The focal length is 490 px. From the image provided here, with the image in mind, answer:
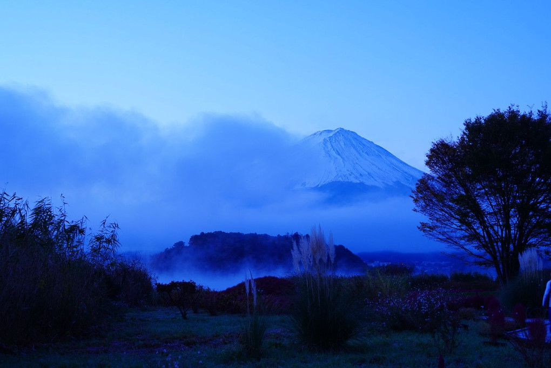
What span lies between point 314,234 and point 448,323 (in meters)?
3.18

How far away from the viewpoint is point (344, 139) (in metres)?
44.7

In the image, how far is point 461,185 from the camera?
17.9m

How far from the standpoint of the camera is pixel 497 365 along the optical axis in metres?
5.80

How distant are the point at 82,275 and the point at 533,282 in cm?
974

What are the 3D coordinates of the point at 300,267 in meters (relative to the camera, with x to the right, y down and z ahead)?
(0.34, 1.15, 6.79)

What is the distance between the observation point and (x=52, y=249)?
929 cm

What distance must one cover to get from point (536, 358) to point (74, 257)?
27.0ft

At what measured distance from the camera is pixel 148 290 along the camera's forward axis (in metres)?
15.2

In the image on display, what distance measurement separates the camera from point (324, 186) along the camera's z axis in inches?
1494

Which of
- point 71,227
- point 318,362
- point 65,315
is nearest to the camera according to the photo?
point 318,362

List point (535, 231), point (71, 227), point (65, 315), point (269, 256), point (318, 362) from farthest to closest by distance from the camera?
point (269, 256)
point (535, 231)
point (71, 227)
point (65, 315)
point (318, 362)

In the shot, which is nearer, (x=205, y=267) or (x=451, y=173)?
(x=451, y=173)

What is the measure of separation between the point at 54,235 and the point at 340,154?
108ft

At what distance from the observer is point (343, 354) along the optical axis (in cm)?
643

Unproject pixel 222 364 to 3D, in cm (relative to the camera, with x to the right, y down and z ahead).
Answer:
(-64, 219, 598)

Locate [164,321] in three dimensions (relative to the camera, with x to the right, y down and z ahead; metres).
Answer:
(-2.42, 3.00, 10.71)

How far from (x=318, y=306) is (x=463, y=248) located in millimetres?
13532

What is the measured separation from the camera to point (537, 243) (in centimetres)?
1744

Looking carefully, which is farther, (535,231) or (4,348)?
(535,231)

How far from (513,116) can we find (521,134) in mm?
703

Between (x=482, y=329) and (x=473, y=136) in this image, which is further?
(x=473, y=136)

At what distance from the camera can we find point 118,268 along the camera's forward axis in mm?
13648
